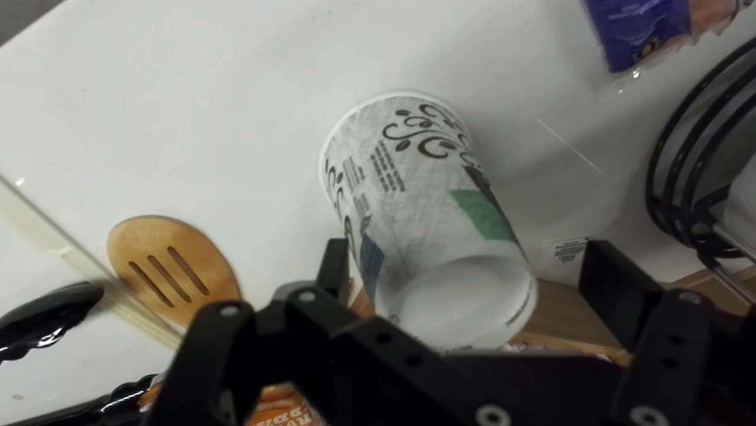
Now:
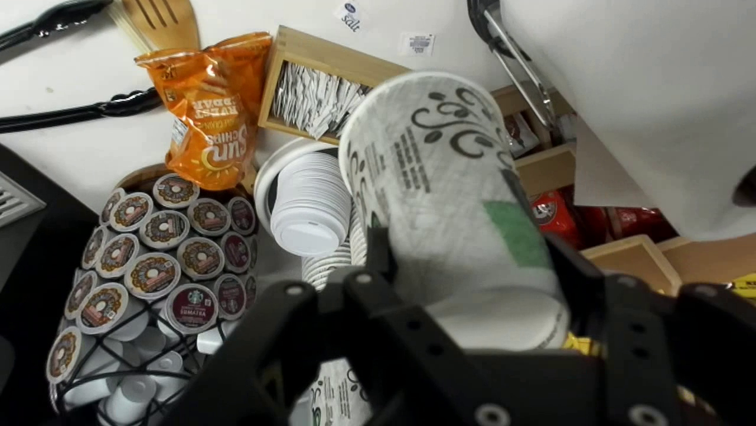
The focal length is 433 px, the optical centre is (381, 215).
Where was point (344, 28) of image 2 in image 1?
hidden
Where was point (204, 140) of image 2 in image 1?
out of view
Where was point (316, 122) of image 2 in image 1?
hidden
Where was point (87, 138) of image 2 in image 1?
out of view
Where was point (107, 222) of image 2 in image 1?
out of view
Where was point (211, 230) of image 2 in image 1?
out of view
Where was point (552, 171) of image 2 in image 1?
out of view
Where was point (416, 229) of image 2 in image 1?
moved
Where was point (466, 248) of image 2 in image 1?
moved
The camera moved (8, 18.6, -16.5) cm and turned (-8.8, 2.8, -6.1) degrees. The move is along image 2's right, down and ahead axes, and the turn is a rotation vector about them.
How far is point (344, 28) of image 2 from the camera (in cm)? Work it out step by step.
Same point in image 1: hidden, so can't triangulate
Estimated depth ≈ 46.5 cm
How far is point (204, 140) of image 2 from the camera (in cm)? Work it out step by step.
Same point in image 1: out of view, so can't triangulate
Estimated depth ≈ 43.0 cm
